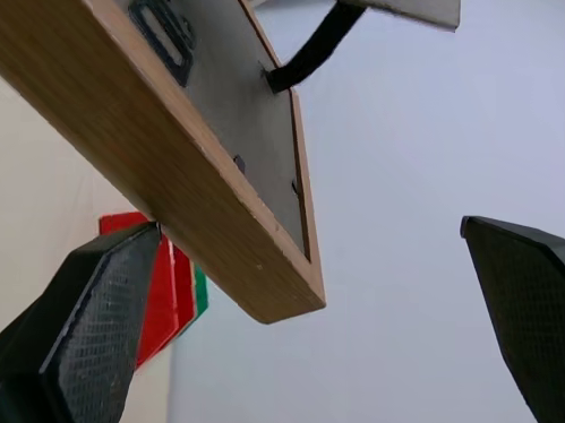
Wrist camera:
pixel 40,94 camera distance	0.08 meters
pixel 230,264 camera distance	0.11 meters
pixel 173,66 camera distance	0.09 meters
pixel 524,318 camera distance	0.08 meters
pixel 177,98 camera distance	0.08 meters
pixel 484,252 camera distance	0.10 meters
